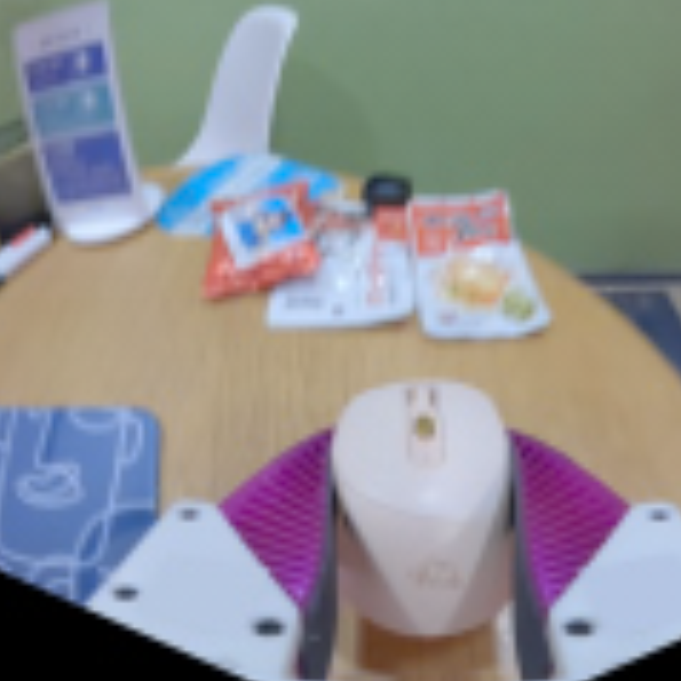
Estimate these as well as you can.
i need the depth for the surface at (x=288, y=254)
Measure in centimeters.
34.3 centimeters

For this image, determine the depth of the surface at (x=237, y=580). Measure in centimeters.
8.5 centimeters

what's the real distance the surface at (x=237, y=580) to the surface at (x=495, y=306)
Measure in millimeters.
281 millimeters

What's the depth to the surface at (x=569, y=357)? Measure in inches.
11.7 inches

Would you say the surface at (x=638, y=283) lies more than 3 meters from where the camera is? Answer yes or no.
no

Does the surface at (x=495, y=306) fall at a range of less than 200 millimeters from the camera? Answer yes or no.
no

